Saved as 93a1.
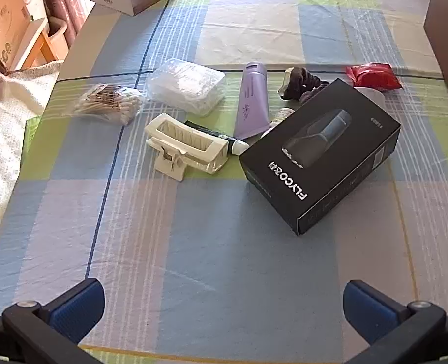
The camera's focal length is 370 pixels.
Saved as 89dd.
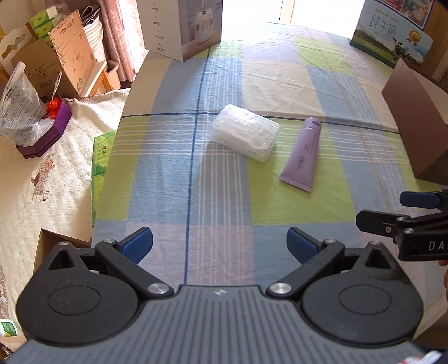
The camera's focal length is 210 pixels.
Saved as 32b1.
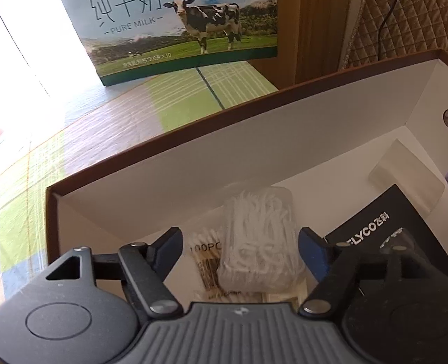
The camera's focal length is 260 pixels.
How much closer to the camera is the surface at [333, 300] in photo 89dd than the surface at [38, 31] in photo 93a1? 118.3 centimeters.
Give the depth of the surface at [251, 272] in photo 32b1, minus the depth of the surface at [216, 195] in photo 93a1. -18.9 centimeters.
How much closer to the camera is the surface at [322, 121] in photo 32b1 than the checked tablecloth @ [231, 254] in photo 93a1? 13.2 centimeters.
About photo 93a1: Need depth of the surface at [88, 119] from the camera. About 43.0 centimeters.
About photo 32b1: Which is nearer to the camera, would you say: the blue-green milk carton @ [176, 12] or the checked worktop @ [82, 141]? The blue-green milk carton.
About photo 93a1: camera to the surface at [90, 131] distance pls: About 41.7 centimeters.
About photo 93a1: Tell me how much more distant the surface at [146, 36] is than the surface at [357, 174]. About 21.7 centimeters.
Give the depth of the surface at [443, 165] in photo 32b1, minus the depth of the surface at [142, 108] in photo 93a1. -22.2 centimeters.
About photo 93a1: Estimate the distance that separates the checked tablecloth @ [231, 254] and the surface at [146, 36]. About 37.4 centimeters.
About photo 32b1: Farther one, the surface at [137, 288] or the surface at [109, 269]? The surface at [109, 269].
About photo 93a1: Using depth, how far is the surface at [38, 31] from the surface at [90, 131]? About 113.2 centimeters.
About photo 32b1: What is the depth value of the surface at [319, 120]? About 18.1 centimeters.
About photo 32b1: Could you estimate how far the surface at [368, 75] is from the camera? About 15.7 centimeters.
